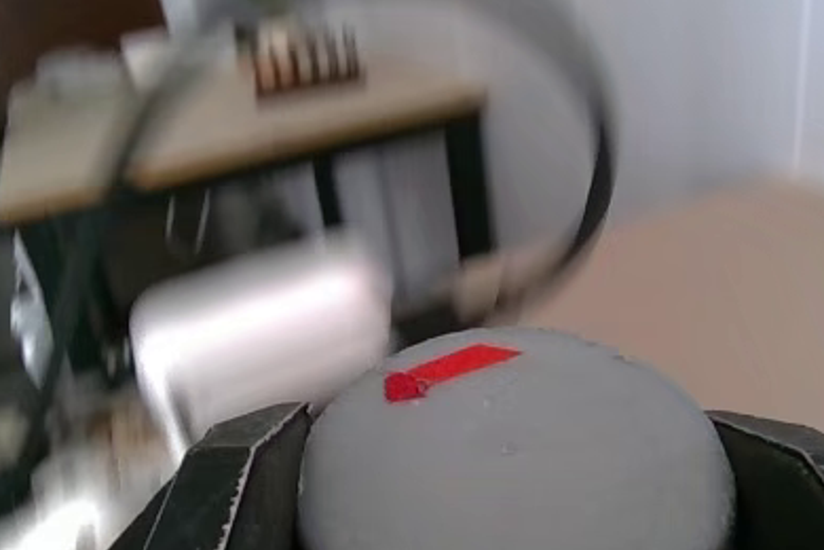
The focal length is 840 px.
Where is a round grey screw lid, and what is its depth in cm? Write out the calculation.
Location: (514, 510)
Opposite edges: (298, 517), (734, 517)
Size in pixels = 734 - 298 = 436 px
Physical size ≈ 4.5 cm
Distance from the camera = focal length × physical size / size in pixels = 840 × 4.5 / 436 = 8.7 cm
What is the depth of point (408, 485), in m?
0.09
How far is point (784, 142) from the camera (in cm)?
84.0
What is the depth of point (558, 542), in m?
0.08
